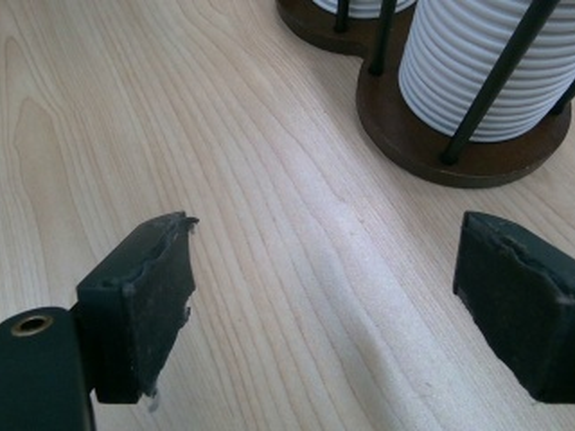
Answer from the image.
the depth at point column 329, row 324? about 0.163 meters
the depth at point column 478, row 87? about 0.156 meters
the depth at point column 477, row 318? about 0.091 meters
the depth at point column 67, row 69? about 0.237 meters
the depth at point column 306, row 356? about 0.158 meters
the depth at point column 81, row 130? about 0.216 meters
